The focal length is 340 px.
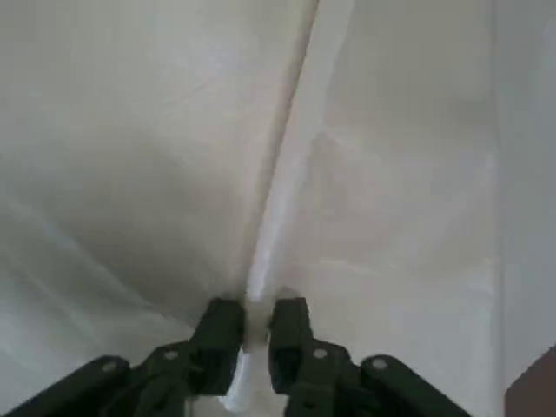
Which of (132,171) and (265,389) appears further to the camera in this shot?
(265,389)

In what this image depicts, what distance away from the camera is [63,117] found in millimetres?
132

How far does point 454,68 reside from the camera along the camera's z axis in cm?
17.3

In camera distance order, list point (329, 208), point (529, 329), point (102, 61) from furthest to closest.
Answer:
point (529, 329) → point (329, 208) → point (102, 61)

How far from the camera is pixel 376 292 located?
0.185 meters

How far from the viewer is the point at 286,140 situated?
0.157 metres

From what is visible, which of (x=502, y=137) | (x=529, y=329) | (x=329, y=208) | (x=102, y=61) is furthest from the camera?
(x=529, y=329)

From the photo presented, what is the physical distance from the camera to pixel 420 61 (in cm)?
16.7

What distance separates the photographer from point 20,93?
12.7 centimetres

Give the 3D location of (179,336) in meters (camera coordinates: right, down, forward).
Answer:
(-0.049, 0.060, 0.161)

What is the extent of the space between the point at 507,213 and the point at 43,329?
0.826 ft

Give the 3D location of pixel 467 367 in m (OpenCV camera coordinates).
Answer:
(0.120, 0.100, 0.214)

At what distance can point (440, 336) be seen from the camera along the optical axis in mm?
203

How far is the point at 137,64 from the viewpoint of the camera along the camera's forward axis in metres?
0.135

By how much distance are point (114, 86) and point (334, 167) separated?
10.3 cm

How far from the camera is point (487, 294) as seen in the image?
0.207 metres

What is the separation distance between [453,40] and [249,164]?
4.83 inches

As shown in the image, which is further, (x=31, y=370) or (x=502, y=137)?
(x=502, y=137)

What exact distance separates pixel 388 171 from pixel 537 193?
10.8 cm

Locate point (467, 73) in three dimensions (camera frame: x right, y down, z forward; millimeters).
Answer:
(99, -73, 175)

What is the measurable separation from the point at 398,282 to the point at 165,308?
12.4 cm

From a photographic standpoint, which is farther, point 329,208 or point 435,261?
point 435,261
